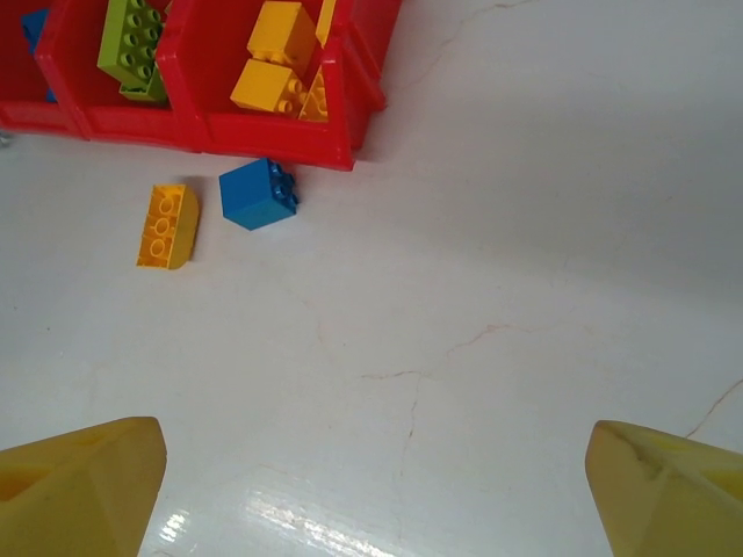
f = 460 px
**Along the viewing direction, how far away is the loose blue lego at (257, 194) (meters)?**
I'd say 0.296 m.

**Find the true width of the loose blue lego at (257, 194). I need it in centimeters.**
It's about 5.1 cm across.

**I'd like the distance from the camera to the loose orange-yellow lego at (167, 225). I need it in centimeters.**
It's roughly 33.0 cm from the lens.

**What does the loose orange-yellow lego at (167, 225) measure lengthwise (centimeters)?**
It measures roughly 6.3 cm.

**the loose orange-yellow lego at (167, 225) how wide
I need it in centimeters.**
Something like 4.0 cm.

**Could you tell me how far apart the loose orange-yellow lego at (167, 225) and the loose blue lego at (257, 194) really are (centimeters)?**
roughly 8.3 cm

